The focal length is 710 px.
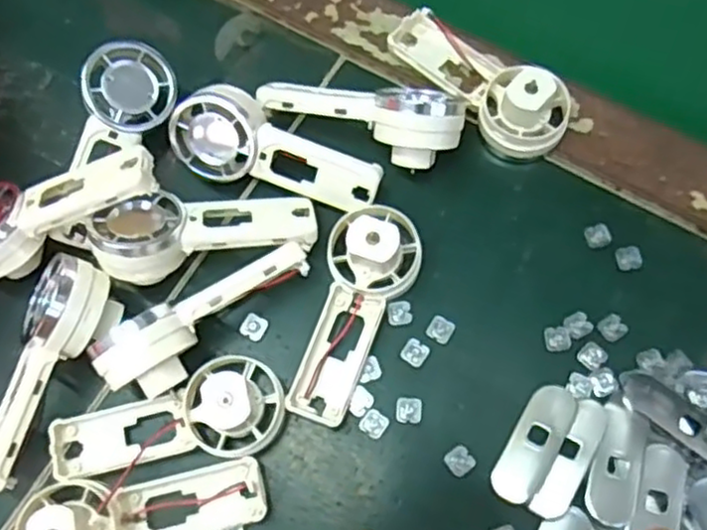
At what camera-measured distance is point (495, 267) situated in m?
0.31

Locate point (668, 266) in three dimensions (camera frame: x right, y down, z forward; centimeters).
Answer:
(13.6, 0.1, 30.8)

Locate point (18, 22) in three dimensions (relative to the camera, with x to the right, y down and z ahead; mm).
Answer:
(-171, -124, 366)

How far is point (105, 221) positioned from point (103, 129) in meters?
0.05

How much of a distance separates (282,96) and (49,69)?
4.87 inches

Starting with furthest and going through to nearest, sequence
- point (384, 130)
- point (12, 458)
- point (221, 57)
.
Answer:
1. point (221, 57)
2. point (384, 130)
3. point (12, 458)

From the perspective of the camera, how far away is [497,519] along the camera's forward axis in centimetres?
27.9

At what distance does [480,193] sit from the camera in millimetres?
323

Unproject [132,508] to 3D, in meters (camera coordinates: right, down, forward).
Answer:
(-0.087, 0.096, 0.281)

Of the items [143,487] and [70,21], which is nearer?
[143,487]

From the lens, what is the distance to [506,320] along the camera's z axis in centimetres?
30.5

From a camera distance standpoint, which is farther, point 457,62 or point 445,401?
point 457,62

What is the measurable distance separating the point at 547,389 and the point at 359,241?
3.87 inches

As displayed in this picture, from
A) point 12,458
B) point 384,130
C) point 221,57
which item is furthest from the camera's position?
point 221,57

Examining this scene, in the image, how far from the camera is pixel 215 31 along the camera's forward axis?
0.36 meters

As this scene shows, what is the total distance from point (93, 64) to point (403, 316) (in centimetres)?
17.2

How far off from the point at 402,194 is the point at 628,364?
4.73 inches

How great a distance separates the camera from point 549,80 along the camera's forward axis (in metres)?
0.31

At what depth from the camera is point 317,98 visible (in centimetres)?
31.8

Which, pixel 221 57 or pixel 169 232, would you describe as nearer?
pixel 169 232

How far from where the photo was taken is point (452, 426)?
29.2cm

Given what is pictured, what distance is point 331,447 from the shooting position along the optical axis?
11.52 inches

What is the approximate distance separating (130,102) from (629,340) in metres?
0.24
